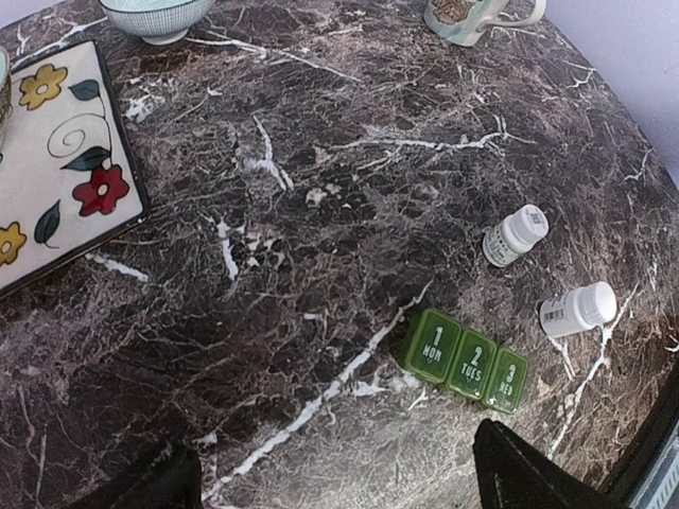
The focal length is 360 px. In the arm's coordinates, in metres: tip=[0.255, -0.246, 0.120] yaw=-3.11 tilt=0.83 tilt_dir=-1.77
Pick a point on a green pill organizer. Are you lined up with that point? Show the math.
Green pill organizer: at (432, 341)
Where the gripper would land, going straight down: (290, 422)
Offset right in the picture ≈ 0.078 m
Offset up in the picture ≈ 0.045 m
Picture right, in the arm's axes = (cos(yaw), sin(yaw)) = (cos(-3.11), sin(-3.11)) = (-1.000, -0.032)
Picture up, in the arm's axes = (-sin(yaw), cos(yaw)) = (0.032, -1.000)
Move = offset right × picture right + offset up × picture up = 0.078 × (-1.000, -0.032) + 0.045 × (0.032, -1.000) = (-0.077, -0.047) m
New position = tip + move = (0.255, -0.246) + (-0.077, -0.047) = (0.178, -0.293) m
Length of the move = √((-0.077)² + (-0.047)²) = 0.090 m
Lined up (within 0.02 m)? 0.090 ≥ 0.02, so no
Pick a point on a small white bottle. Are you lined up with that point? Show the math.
Small white bottle: at (586, 308)
Where the gripper would land, going straight down: (290, 422)
Offset right in the picture ≈ 0.194 m
Offset up in the picture ≈ 0.058 m
Picture right, in the arm's axes = (cos(yaw), sin(yaw)) = (cos(-3.11), sin(-3.11)) = (-1.000, -0.032)
Picture up, in the arm's axes = (-sin(yaw), cos(yaw)) = (0.032, -1.000)
Move = offset right × picture right + offset up × picture up = 0.194 × (-1.000, -0.032) + 0.058 × (0.032, -1.000) = (-0.192, -0.064) m
New position = tip + move = (0.255, -0.246) + (-0.192, -0.064) = (0.063, -0.310) m
Length of the move = √((-0.192)² + (-0.064)²) = 0.202 m
Lined up (within 0.02 m)? 0.202 ≥ 0.02, so no
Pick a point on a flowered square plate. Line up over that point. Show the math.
Flowered square plate: at (71, 188)
Where the gripper would land, going straight down: (290, 422)
Offset right in the picture ≈ -0.157 m
Offset up in the picture ≈ 0.136 m
Picture right, in the arm's axes = (cos(yaw), sin(yaw)) = (cos(-3.11), sin(-3.11)) = (-1.000, -0.032)
Picture up, in the arm's axes = (-sin(yaw), cos(yaw)) = (0.032, -1.000)
Move = offset right × picture right + offset up × picture up = -0.157 × (-1.000, -0.032) + 0.136 × (0.032, -1.000) = (0.161, -0.131) m
New position = tip + move = (0.255, -0.246) + (0.161, -0.131) = (0.416, -0.377) m
Length of the move = √(0.161² + (-0.131)²) = 0.208 m
Already lined up (within 0.02 m)? 0.208 ≥ 0.02, so no
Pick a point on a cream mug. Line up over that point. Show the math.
Cream mug: at (460, 21)
Where the gripper would land, going straight down: (290, 422)
Offset right in the picture ≈ 0.169 m
Offset up in the picture ≈ 0.382 m
Picture right, in the arm's axes = (cos(yaw), sin(yaw)) = (cos(-3.11), sin(-3.11)) = (-1.000, -0.032)
Picture up, in the arm's axes = (-sin(yaw), cos(yaw)) = (0.032, -1.000)
Move = offset right × picture right + offset up × picture up = 0.169 × (-1.000, -0.032) + 0.382 × (0.032, -1.000) = (-0.157, -0.387) m
New position = tip + move = (0.255, -0.246) + (-0.157, -0.387) = (0.098, -0.633) m
Length of the move = √((-0.157)² + (-0.387)²) = 0.418 m
Already lined up (within 0.02 m)? 0.418 ≥ 0.02, so no
